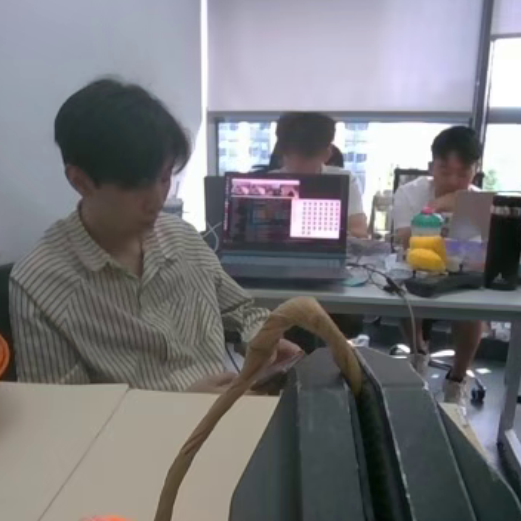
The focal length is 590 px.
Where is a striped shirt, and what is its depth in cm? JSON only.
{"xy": [93, 323], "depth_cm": 93.2}
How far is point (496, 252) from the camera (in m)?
1.25
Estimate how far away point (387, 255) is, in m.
1.51
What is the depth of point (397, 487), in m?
0.06
